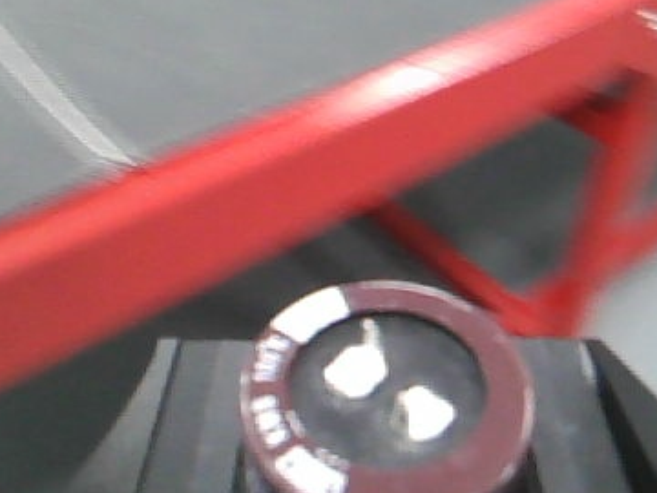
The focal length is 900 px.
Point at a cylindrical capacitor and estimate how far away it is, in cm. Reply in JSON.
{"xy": [389, 395], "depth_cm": 9.1}
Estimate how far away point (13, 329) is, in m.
0.523
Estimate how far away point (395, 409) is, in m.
0.090
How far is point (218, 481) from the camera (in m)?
0.090
